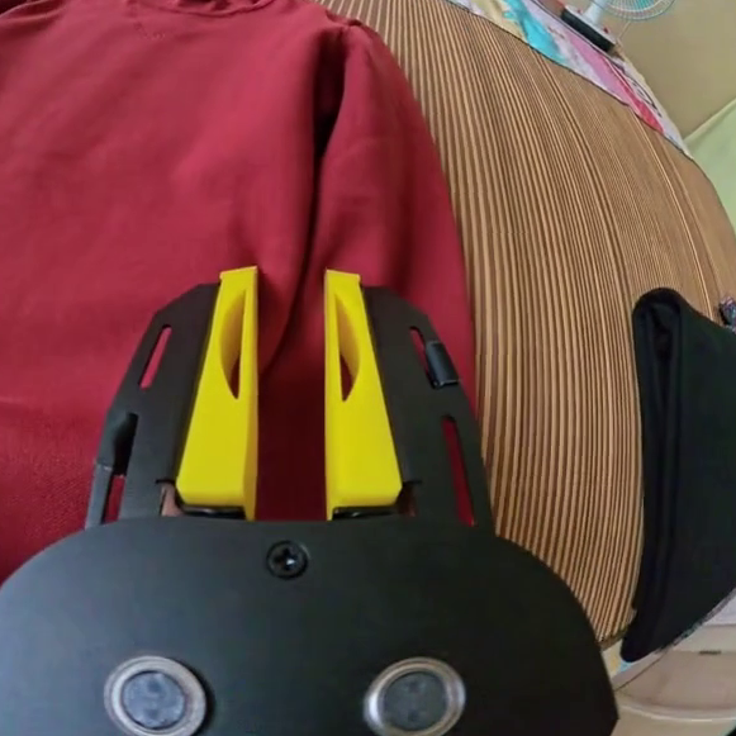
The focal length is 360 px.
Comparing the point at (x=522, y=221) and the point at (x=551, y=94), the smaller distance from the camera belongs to the point at (x=522, y=221).
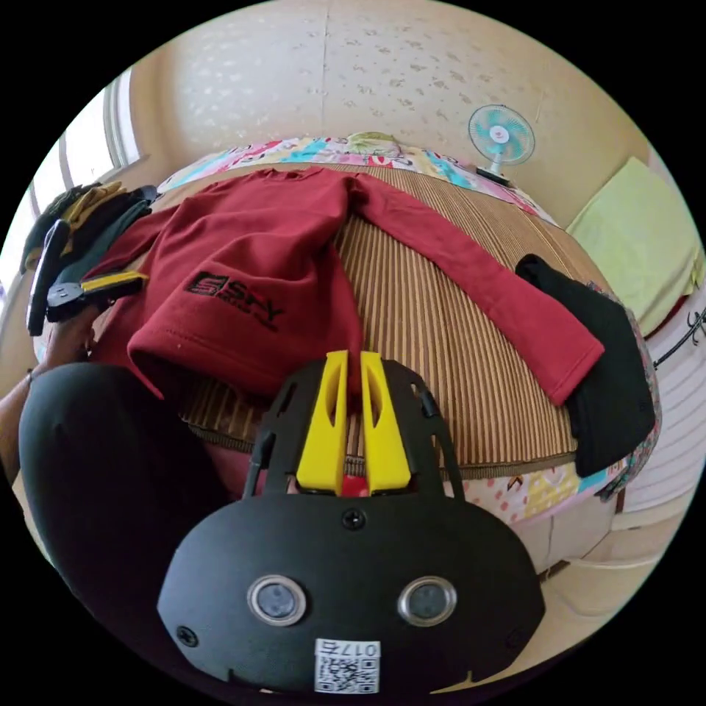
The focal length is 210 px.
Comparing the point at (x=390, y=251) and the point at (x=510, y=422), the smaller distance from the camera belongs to the point at (x=510, y=422).
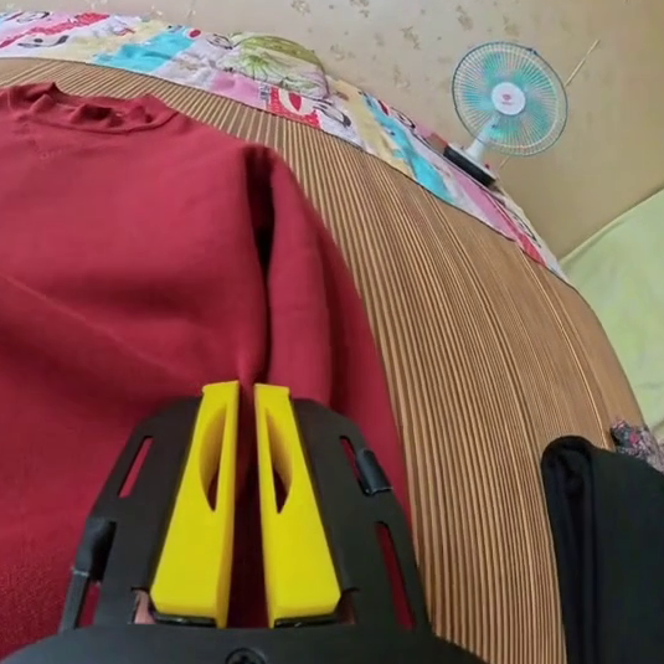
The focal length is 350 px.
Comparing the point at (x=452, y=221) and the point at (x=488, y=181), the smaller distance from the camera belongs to the point at (x=452, y=221).
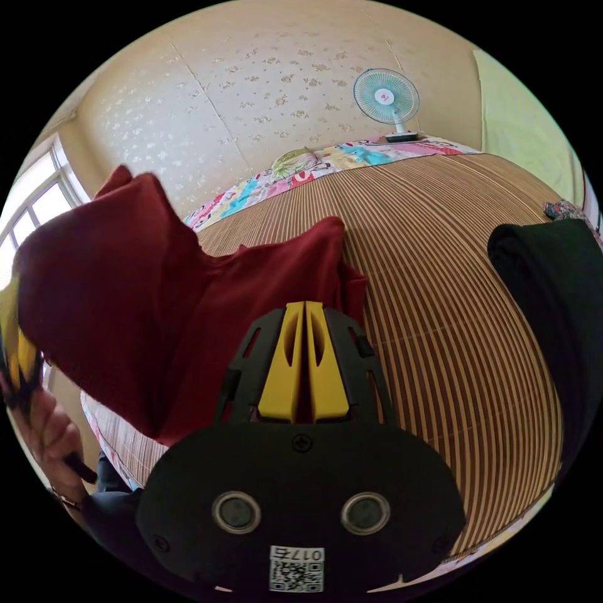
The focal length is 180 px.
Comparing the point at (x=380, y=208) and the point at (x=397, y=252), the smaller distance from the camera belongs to the point at (x=397, y=252).
